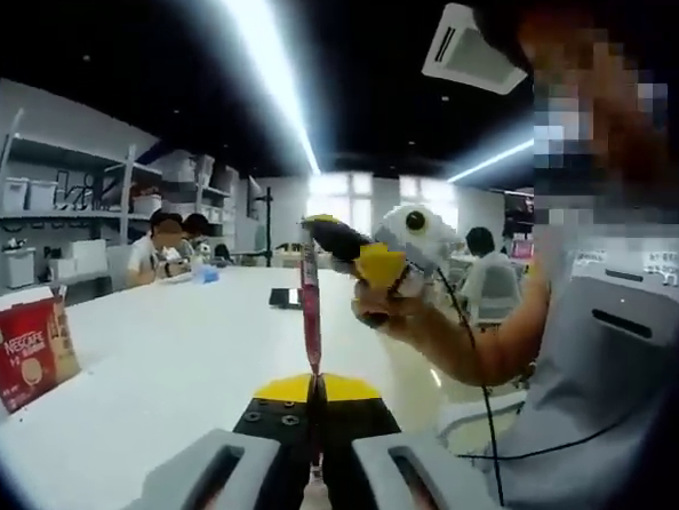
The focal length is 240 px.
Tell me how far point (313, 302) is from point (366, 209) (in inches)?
202.10

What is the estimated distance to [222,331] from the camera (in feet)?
1.984

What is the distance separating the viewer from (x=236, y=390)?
34.9 cm

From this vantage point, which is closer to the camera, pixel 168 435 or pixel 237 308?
pixel 168 435

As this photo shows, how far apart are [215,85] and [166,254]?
201.3 cm

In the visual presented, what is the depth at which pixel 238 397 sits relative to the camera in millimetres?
331

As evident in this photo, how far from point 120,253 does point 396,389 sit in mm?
1917

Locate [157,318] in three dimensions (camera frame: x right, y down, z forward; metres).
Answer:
(-0.595, 0.204, 0.608)

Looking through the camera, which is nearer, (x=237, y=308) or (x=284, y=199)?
(x=237, y=308)

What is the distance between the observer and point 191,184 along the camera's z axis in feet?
9.600

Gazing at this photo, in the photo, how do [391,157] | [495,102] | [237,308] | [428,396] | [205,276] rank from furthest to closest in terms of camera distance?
[391,157]
[495,102]
[205,276]
[237,308]
[428,396]

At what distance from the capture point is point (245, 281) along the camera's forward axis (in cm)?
130.3

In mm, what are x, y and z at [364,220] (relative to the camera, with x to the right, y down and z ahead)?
(525, -744, 5126)

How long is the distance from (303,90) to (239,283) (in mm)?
2393

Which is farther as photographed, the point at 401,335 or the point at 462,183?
the point at 462,183

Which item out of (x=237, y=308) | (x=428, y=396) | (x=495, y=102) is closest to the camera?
(x=428, y=396)

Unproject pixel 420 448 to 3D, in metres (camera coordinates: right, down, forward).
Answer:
(0.024, 0.054, 0.049)

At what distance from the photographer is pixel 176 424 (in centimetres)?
22.5

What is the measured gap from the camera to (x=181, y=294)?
3.044 feet

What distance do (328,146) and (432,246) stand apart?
445.9 centimetres

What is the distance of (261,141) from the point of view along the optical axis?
3739mm

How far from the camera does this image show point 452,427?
376 millimetres

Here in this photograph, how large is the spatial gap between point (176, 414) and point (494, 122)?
4.021 m
